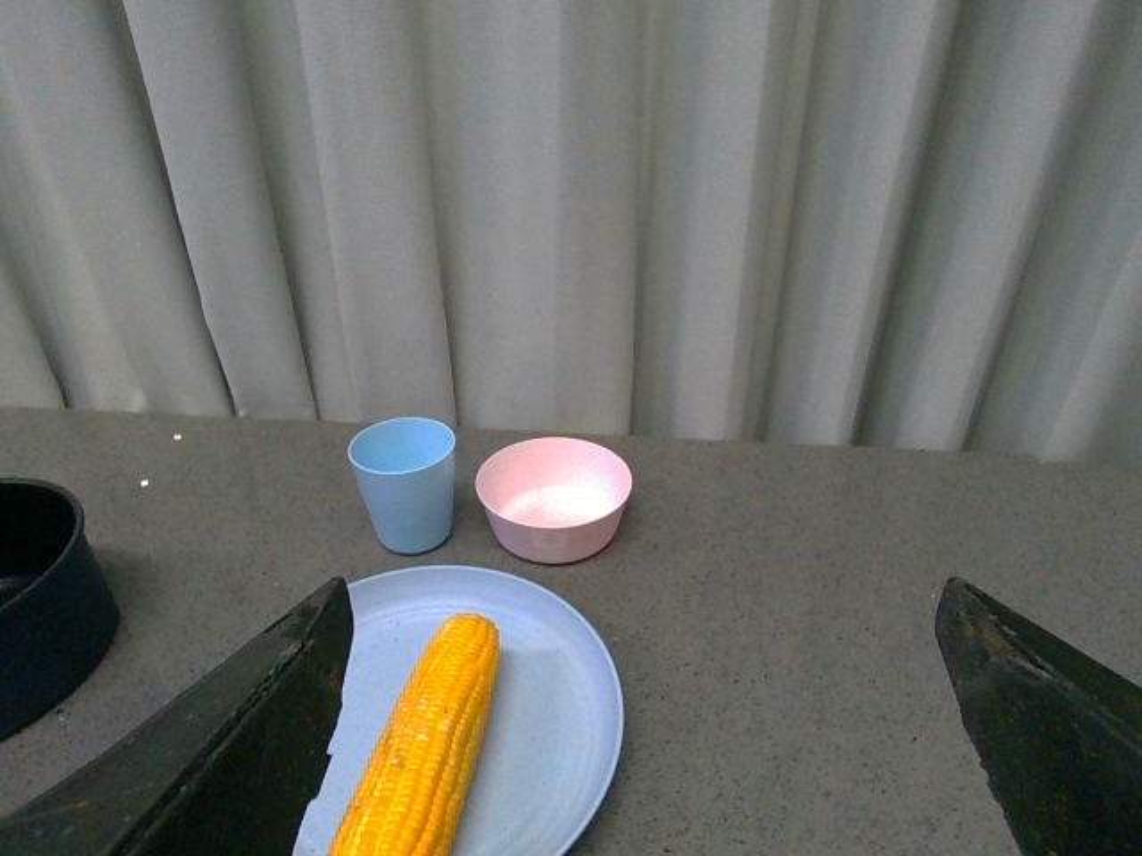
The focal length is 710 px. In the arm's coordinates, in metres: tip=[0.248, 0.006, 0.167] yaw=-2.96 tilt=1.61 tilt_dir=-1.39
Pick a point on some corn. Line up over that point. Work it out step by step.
Corn: pixel (405, 803)
Spot straight below the gripper: below the image
Offset right in the image ≈ -0.086 m
Offset up in the image ≈ 0.122 m
Image right, in the arm's axes = (cos(yaw), sin(yaw)) = (cos(-2.96), sin(-2.96)) = (-0.984, -0.181)
Image up, in the arm's axes = (-sin(yaw), cos(yaw)) = (0.181, -0.984)
Move = offset right * image right + offset up * image up = -0.086 * (-0.984, -0.181) + 0.122 * (0.181, -0.984) = (0.107, -0.104) m
Target = tip + move = (0.248, 0.006) + (0.107, -0.104) = (0.355, -0.098) m
Distance to move = sqrt(0.107^2 + (-0.104)^2) = 0.149 m
Lined up already (within 0.02 m)? 0.149 >= 0.02, so no
